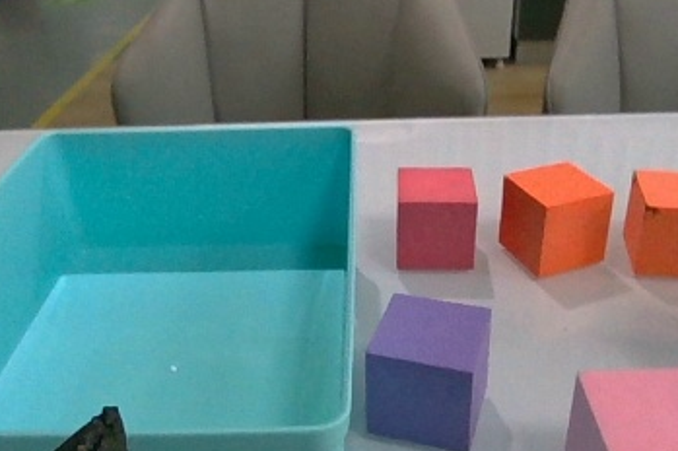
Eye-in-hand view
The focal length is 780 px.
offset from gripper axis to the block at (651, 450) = right by 0.13 m; down by 0.19 m
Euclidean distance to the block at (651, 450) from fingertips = 0.29 m
